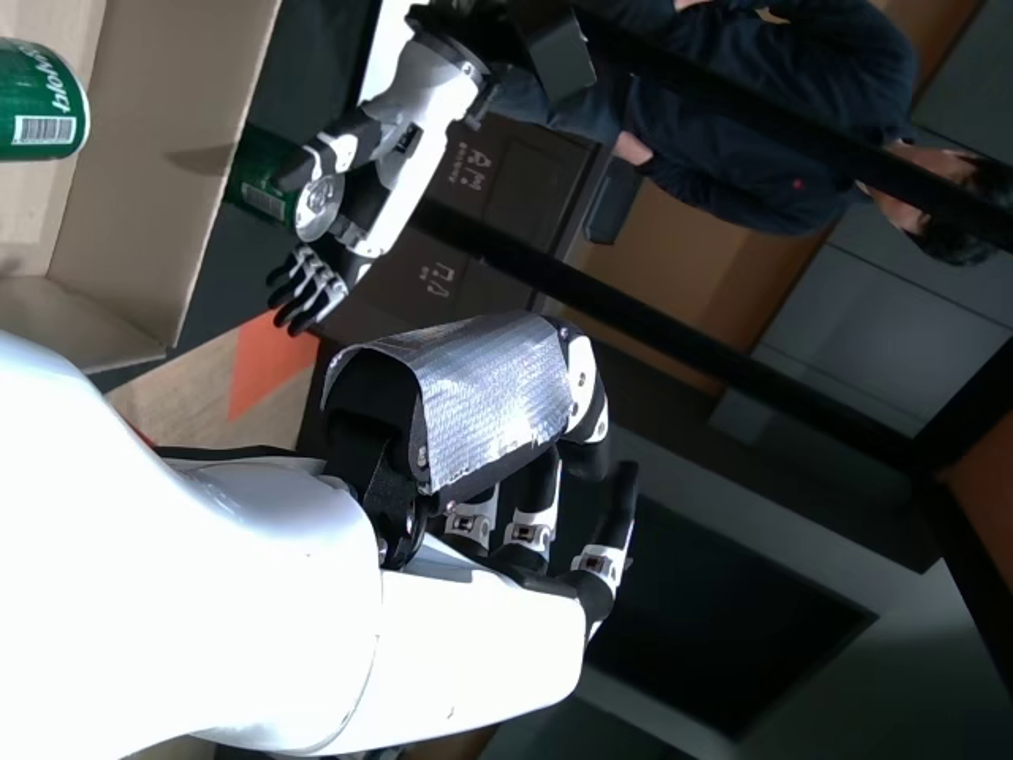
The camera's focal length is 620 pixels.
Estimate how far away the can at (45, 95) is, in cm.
26.3
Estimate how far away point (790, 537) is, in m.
2.173
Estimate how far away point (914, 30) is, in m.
1.610
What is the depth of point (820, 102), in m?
1.108
